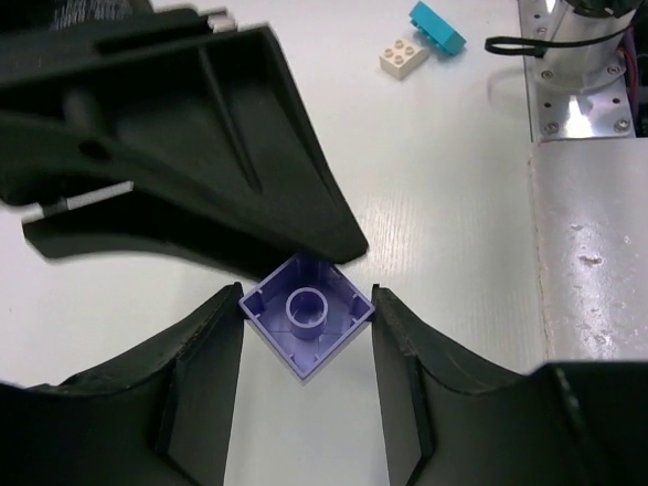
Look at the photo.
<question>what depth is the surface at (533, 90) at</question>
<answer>About 437 mm.</answer>
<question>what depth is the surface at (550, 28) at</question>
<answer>About 407 mm.</answer>
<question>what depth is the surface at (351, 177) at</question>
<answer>About 447 mm.</answer>
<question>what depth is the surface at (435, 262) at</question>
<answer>About 392 mm.</answer>
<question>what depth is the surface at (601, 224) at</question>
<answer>About 368 mm.</answer>
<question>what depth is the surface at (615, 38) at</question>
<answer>About 380 mm.</answer>
